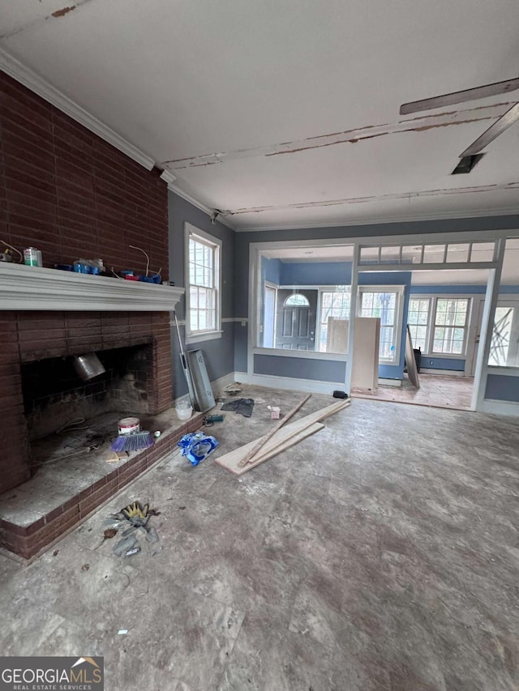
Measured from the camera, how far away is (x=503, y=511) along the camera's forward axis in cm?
204

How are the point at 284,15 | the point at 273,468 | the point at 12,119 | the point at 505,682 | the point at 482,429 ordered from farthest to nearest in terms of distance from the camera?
1. the point at 482,429
2. the point at 273,468
3. the point at 12,119
4. the point at 284,15
5. the point at 505,682

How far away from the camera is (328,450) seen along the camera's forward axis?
113 inches

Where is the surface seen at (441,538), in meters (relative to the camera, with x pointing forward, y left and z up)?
(1.80, -1.20, -1.27)

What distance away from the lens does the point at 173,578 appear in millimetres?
1487

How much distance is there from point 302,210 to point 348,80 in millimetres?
2270

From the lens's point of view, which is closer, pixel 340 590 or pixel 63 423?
pixel 340 590

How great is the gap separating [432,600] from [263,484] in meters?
1.24

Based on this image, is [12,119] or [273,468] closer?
[12,119]

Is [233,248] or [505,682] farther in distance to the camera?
[233,248]

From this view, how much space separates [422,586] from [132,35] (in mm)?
3349

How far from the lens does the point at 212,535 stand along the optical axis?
1772 millimetres

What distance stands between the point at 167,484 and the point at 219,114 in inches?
115

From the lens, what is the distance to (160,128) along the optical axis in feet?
7.32

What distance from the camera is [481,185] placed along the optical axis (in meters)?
3.03

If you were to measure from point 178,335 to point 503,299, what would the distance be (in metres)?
4.88

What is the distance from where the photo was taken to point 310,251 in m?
5.04

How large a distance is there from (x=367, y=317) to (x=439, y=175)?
2.85 m

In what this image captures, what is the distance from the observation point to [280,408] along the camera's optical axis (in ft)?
13.1

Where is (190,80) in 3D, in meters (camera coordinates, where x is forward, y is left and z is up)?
(1.75, 0.44, 1.69)

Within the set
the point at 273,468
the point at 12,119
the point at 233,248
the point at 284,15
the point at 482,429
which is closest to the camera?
the point at 284,15

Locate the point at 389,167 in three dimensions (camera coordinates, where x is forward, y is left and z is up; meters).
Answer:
(2.71, -1.29, 1.76)

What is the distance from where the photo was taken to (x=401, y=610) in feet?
4.47
